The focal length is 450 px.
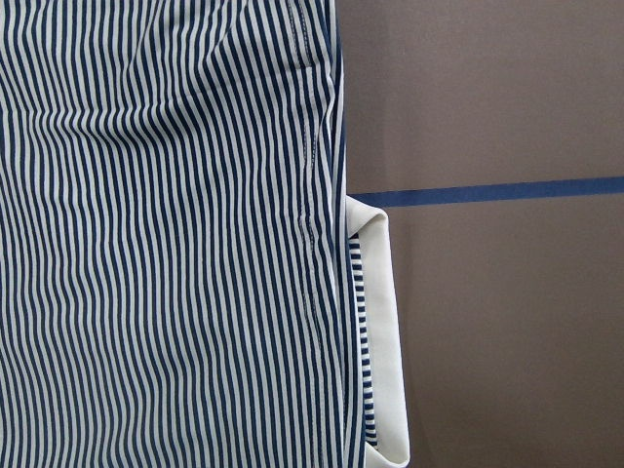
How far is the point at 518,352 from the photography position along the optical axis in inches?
10.94

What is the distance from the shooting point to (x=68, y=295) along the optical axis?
29.4 centimetres

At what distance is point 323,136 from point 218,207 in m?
0.08

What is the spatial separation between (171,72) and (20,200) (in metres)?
0.13

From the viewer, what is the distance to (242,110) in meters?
0.28

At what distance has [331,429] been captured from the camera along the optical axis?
271mm

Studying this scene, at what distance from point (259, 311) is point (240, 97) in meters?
0.13

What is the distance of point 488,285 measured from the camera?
27.8cm

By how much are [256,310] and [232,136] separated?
10.9 centimetres

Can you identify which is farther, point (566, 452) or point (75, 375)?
point (75, 375)

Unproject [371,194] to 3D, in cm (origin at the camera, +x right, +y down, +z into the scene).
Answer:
(3.7, -2.4, 28.1)

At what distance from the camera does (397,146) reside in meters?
0.28

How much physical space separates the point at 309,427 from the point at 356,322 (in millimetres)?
69

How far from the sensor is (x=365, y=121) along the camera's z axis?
0.28 metres

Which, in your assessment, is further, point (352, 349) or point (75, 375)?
point (75, 375)

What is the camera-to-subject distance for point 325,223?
0.870 ft

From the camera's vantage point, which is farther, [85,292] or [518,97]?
[85,292]

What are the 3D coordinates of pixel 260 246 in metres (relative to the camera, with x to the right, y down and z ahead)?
(-0.032, 0.008, 0.274)

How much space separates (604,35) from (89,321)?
0.37 m

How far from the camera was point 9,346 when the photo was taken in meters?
0.30

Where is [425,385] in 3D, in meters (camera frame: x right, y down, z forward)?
(0.071, 0.096, 0.284)
